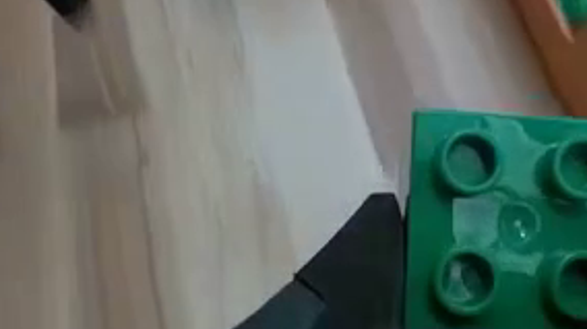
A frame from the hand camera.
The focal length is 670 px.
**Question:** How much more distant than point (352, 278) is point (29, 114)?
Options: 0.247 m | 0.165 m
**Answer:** 0.247 m

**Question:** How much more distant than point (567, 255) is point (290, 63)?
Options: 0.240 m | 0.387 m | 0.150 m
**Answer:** 0.240 m

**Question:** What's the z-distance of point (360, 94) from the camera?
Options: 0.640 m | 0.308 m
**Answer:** 0.308 m

